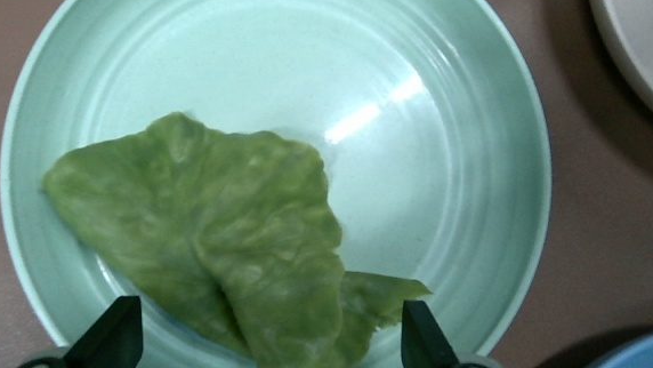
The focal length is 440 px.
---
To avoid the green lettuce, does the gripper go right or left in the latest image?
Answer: Right
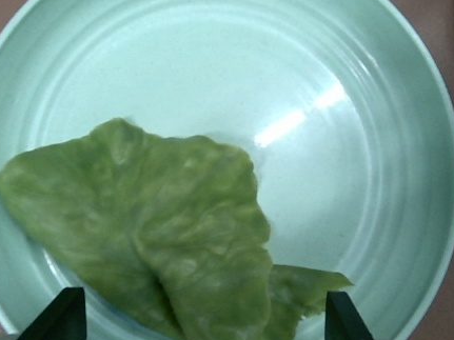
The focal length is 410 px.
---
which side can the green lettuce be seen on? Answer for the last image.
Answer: Left
